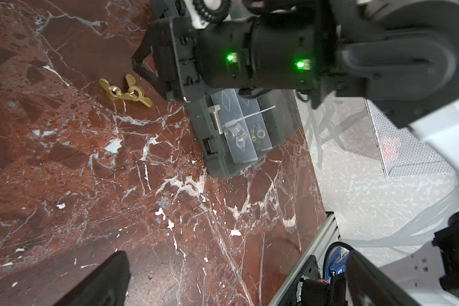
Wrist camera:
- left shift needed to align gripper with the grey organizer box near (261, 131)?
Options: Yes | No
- No
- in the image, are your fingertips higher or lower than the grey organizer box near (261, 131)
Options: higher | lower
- lower
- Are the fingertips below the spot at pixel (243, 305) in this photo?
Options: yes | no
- no
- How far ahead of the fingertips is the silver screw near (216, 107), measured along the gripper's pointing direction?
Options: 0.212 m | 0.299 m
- 0.299 m
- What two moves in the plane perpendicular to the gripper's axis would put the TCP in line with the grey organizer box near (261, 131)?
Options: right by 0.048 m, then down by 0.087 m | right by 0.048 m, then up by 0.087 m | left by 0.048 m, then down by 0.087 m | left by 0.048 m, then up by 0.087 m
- right by 0.048 m, then down by 0.087 m
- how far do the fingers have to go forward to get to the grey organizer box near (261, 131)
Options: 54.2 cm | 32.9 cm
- 32.9 cm
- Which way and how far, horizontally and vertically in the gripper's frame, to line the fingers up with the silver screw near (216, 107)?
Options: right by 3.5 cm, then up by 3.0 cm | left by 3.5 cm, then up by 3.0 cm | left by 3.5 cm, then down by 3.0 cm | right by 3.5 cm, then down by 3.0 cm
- left by 3.5 cm, then down by 3.0 cm
